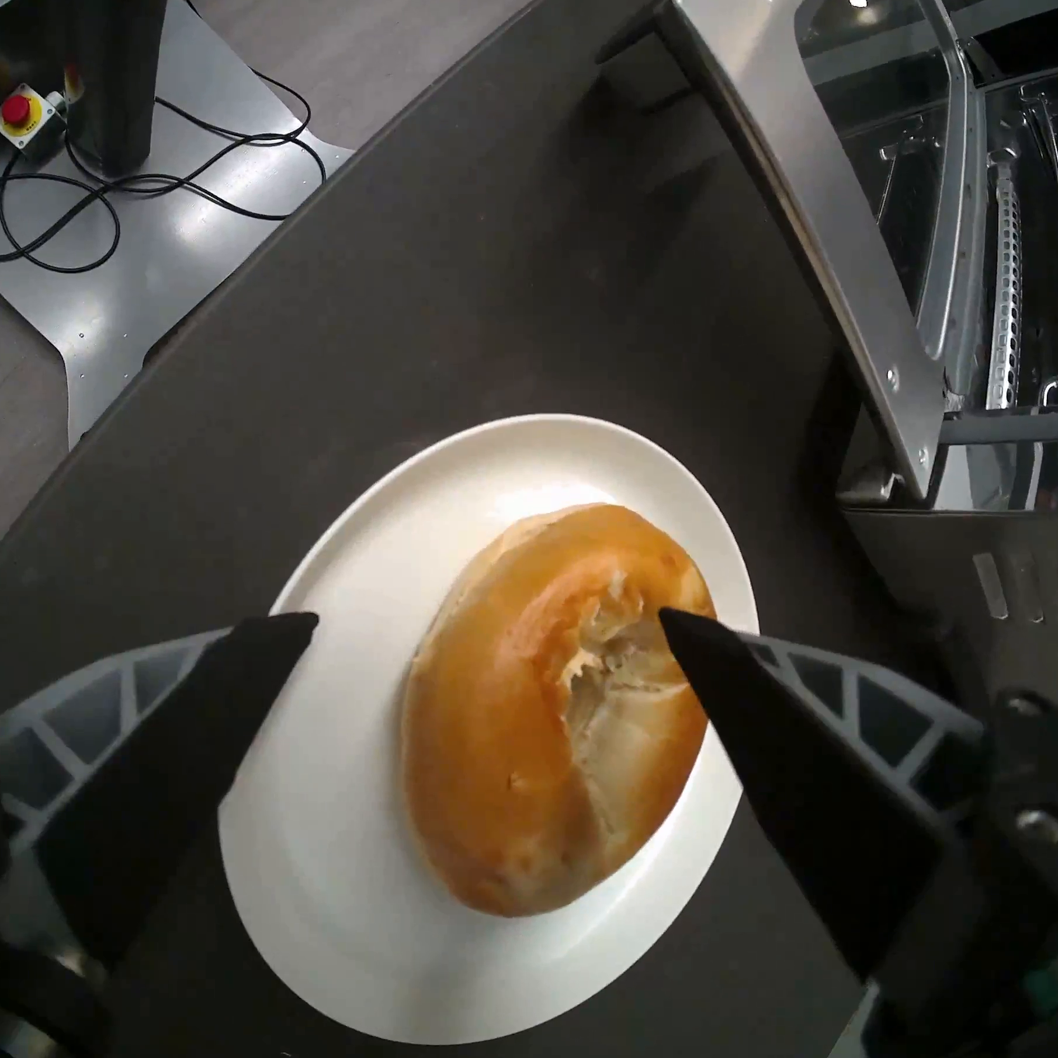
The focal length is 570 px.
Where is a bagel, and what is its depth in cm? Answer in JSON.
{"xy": [517, 753], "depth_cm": 11.7}
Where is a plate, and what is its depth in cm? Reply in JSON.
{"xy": [363, 714], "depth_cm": 13.6}
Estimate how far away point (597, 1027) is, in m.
0.18
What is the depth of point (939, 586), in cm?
22.5
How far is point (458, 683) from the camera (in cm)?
11.9
